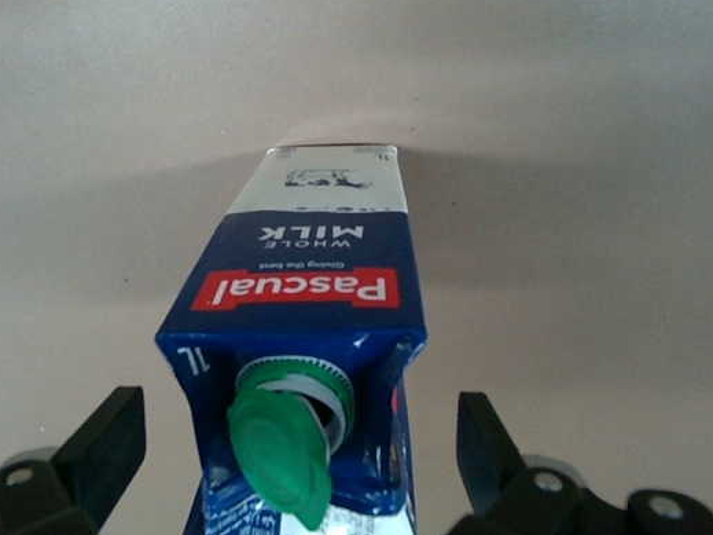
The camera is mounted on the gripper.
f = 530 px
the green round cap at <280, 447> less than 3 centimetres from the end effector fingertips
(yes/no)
no
